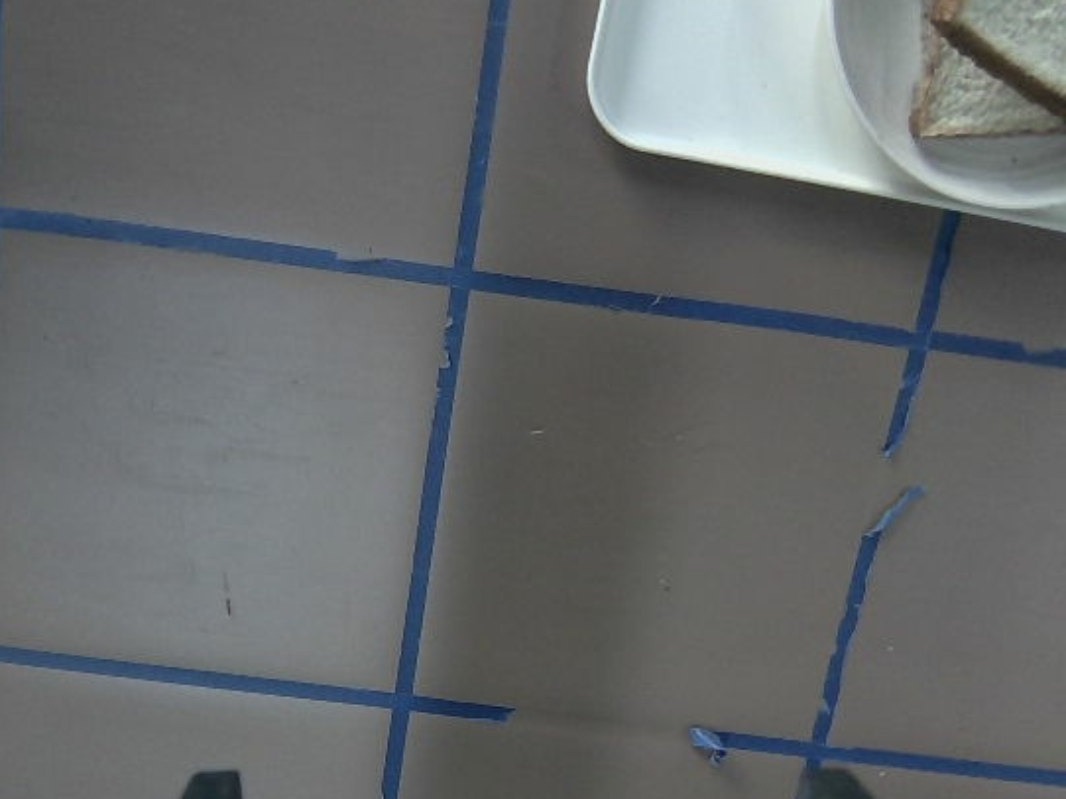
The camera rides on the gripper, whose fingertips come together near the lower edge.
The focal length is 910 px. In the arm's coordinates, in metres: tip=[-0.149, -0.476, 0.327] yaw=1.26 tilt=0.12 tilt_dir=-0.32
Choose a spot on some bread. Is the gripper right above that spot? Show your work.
Bread: at (1011, 30)
Going straight down, the gripper lands at: (465, 436)
Error right in the image: about 0.239 m
Error up in the image: about 0.188 m
Image right, in the arm's axes = (cos(yaw), sin(yaw)) = (cos(1.26), sin(1.26)) = (0.306, 0.952)
Image up, in the arm's axes = (-sin(yaw), cos(yaw)) = (-0.952, 0.306)
Move = error right * image right + error up * image up = 0.239 * (0.306, 0.952) + 0.188 * (-0.952, 0.306) = (-0.106, 0.285) m
Goal = tip + move = (-0.149, -0.476) + (-0.106, 0.285) = (-0.255, -0.191) m
Distance to move = sqrt((-0.106)^2 + 0.285^2) = 0.304 m
Lined up (within 0.02 m)? 0.304 >= 0.02, so no
